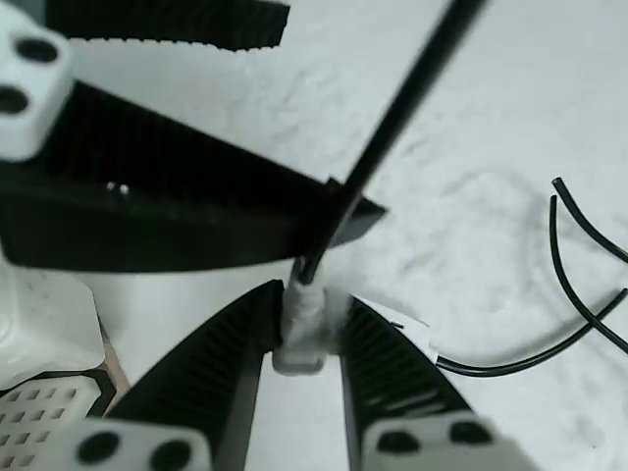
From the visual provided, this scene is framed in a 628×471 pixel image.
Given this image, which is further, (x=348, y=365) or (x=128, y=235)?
(x=348, y=365)

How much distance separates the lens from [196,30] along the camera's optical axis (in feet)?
0.343

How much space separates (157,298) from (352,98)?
0.176 m

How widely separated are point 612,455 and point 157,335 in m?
0.240

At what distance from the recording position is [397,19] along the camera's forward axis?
326mm

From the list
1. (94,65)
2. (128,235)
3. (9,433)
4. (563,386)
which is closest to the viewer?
(128,235)

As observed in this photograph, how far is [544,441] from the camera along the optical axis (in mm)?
223

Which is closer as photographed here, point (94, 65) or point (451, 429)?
point (451, 429)

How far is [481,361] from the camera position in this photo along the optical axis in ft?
0.774

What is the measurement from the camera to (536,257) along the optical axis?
26.1 cm

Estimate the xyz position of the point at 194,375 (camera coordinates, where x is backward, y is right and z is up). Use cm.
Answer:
(-9.3, -2.7, -2.9)

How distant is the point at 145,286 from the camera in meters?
0.241

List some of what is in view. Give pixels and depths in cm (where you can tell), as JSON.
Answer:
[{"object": "white two-prong plug", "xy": [302, 328], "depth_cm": 12.2}, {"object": "white outlet socket", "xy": [400, 326]}]

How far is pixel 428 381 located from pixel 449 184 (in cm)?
20.2

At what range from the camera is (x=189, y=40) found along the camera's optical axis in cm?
10.6

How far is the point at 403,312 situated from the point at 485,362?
49mm

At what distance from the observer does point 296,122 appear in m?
0.287

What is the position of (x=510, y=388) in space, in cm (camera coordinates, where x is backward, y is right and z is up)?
(-23.2, 9.8, -7.9)
